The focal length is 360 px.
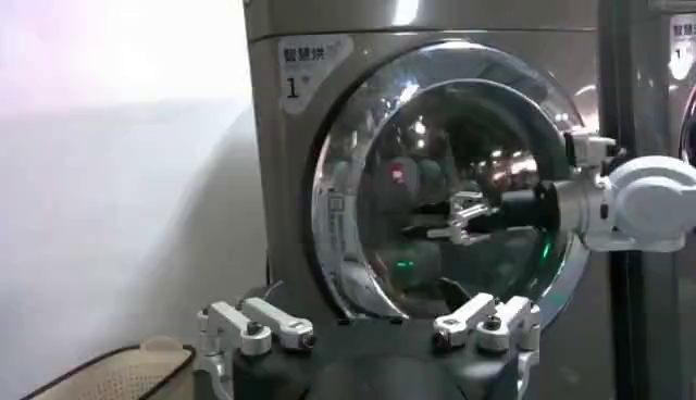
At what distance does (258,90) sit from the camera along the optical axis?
0.59 meters

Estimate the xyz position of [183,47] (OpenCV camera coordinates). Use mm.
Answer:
(-537, -510, 1156)

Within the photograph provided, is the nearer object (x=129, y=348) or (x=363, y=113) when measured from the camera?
(x=363, y=113)

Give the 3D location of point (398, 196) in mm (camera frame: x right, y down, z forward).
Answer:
(87, -15, 633)

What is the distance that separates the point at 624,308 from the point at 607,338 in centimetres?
7.4

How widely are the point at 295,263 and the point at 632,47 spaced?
0.75 meters

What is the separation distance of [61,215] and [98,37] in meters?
0.56

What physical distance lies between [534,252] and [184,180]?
3.391ft

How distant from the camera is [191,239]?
1187mm

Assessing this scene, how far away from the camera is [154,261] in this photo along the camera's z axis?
3.804ft

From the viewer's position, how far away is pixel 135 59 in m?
1.12

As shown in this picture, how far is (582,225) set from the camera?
0.43 m

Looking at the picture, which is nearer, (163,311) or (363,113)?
(363,113)

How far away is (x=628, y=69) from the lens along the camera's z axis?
0.69 m

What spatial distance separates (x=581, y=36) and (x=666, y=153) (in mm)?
277

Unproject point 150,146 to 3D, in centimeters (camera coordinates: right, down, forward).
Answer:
(-63.4, -18.7, 114.1)

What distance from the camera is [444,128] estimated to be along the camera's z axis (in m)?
0.64

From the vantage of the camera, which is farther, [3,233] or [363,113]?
[3,233]

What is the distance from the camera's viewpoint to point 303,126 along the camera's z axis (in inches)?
22.67

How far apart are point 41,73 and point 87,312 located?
73.4 cm

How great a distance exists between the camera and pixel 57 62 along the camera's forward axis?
3.486 feet
